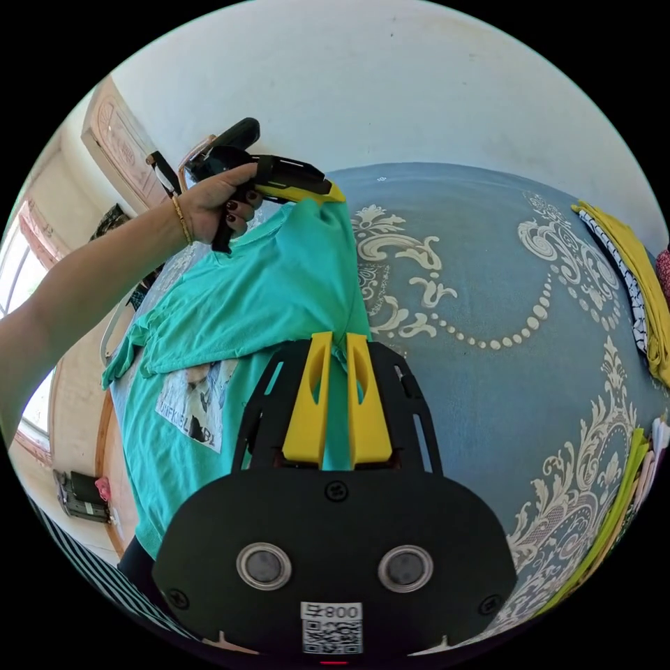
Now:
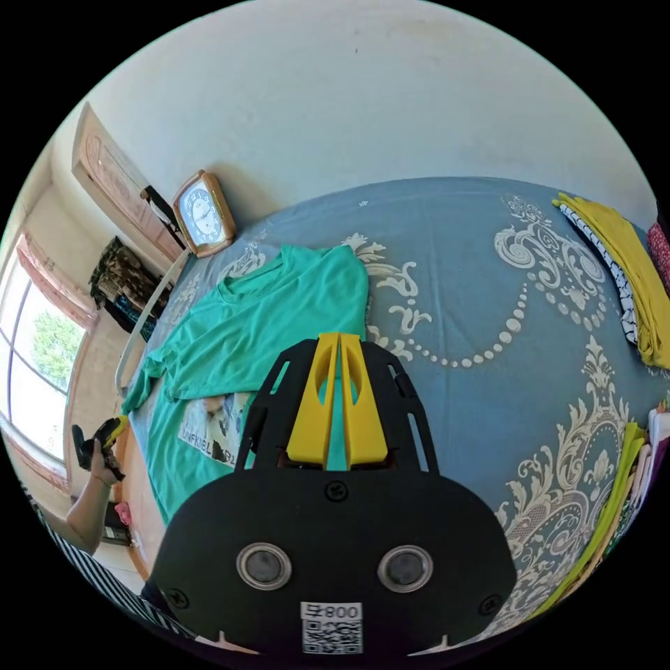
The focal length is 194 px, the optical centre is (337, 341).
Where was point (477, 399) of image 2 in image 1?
[506, 385]
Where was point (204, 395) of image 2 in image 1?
[187, 364]
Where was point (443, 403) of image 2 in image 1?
[470, 387]
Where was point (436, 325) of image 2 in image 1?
[462, 302]
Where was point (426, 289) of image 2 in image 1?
[450, 265]
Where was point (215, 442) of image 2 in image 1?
[194, 417]
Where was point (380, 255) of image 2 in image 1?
[399, 226]
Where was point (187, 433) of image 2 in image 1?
[164, 407]
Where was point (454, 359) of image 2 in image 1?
[482, 340]
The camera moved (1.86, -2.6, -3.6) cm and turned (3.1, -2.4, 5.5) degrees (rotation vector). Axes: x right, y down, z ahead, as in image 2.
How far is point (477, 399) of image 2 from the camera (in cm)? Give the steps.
In image 1: (506, 385)
Lens distortion: too large to triangulate
Depth ≈ 15.7 cm
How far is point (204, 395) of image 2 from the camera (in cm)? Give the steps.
In image 1: (187, 364)
Lens distortion: too large to triangulate
Depth ≈ 29.5 cm
